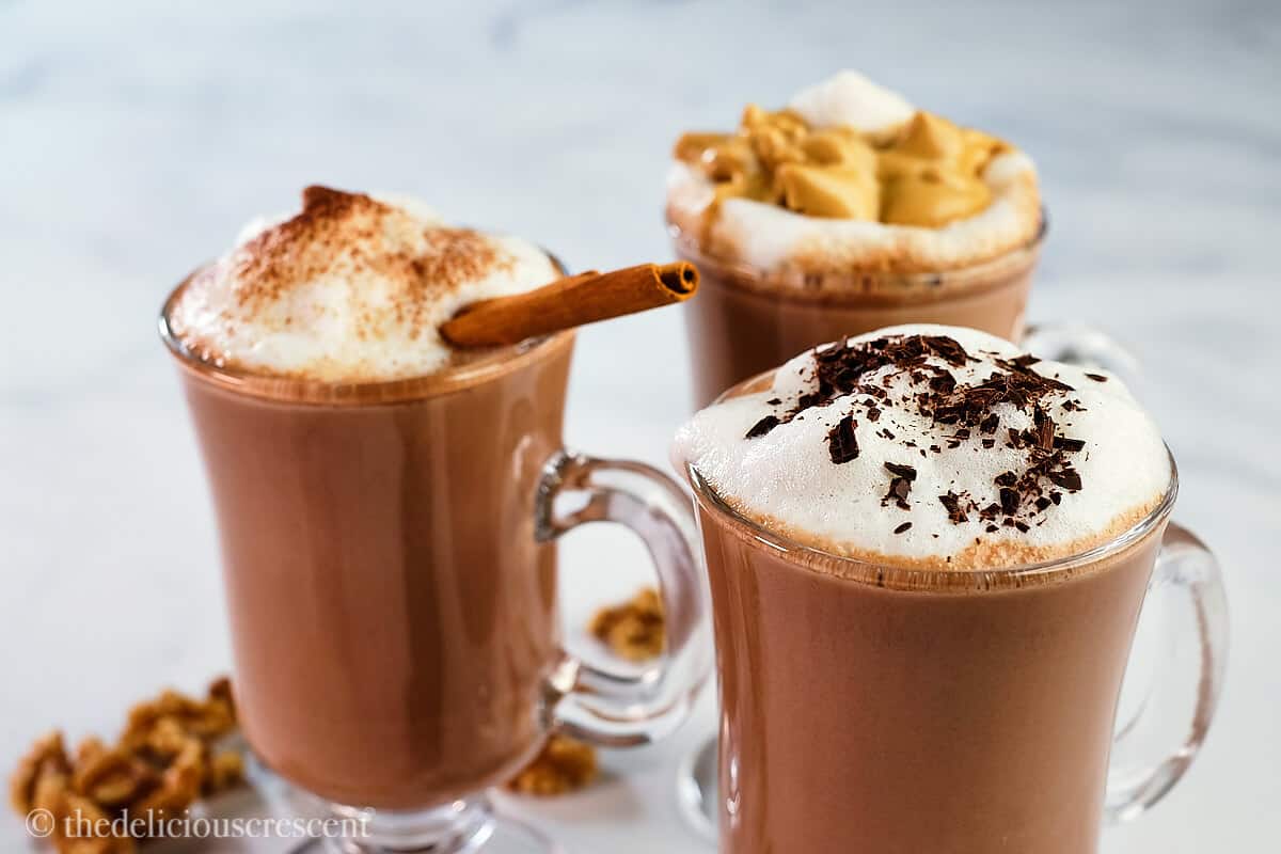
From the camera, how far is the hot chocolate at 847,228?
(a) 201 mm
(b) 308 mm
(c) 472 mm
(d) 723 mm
(c)
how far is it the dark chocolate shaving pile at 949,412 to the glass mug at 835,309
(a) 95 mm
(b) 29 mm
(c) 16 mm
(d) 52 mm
(a)
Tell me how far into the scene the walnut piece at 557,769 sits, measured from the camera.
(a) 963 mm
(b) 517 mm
(b)
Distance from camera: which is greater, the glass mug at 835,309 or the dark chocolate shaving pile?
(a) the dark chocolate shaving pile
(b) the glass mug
(b)
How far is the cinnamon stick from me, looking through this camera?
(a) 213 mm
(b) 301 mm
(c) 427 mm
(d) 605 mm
(c)
